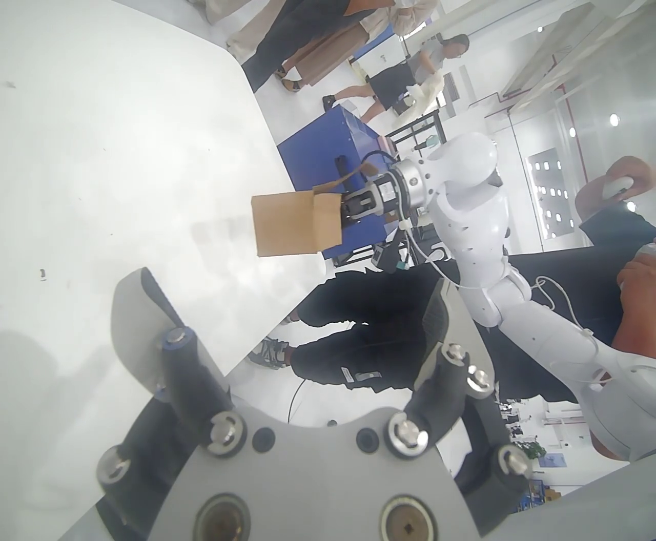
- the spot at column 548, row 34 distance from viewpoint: 381.0 centimetres.
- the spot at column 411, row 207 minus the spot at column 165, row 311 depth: 28.7 centimetres.
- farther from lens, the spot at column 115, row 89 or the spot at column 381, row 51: The spot at column 381, row 51.
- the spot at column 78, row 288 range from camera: 23.6 centimetres.
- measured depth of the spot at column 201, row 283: 35.5 centimetres.
